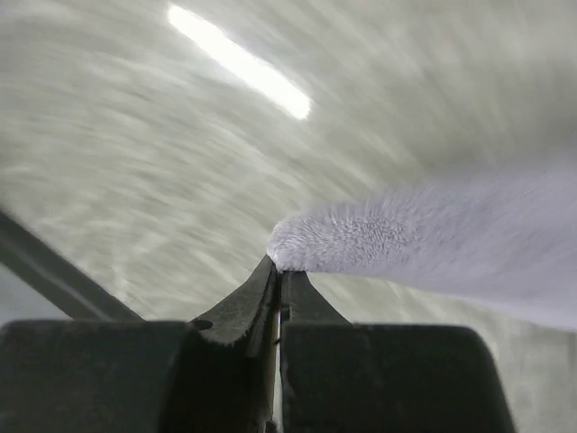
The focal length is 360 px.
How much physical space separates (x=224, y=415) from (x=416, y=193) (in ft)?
0.72

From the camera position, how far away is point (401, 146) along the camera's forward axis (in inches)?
9.49

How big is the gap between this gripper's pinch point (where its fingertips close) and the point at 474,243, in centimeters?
14.4

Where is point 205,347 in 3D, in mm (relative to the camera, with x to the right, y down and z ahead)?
(-10, 15, 40)

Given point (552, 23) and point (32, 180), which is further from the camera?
point (32, 180)

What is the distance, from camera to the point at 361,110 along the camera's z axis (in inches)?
9.46

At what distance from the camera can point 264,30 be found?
240 mm

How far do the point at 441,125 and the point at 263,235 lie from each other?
174 mm

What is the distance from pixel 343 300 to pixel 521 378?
15.7 centimetres

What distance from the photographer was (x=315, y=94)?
0.810 ft

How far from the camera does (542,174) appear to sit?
0.702 ft

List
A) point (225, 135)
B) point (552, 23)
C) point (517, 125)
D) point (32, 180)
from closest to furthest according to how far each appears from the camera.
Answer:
point (552, 23), point (517, 125), point (225, 135), point (32, 180)

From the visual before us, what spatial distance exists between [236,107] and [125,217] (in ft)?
0.66

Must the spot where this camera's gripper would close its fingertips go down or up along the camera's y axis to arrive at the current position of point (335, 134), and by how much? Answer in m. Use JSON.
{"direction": "up", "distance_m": 0.076}

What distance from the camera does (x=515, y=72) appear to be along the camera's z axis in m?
0.20

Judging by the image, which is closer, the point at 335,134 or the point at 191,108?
the point at 335,134

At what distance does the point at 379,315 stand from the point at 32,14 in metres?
0.41

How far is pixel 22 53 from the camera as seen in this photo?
336mm

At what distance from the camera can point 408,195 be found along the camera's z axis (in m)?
0.25

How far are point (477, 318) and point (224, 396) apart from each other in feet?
0.92

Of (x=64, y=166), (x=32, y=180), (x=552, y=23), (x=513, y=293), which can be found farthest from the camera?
(x=32, y=180)

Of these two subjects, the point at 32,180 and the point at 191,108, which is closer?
the point at 191,108

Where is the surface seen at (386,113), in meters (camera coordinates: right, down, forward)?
(0.060, -0.067, 0.235)

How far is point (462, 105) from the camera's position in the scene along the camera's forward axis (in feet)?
0.71

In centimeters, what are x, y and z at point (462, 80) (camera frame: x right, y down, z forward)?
(10.0, -8.0, 21.0)

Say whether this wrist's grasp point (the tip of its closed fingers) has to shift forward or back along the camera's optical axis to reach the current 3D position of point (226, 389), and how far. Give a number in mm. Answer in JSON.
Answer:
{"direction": "back", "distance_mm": 97}

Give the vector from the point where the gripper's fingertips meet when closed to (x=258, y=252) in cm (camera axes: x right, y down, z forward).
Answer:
(-3.0, 1.7, 18.7)
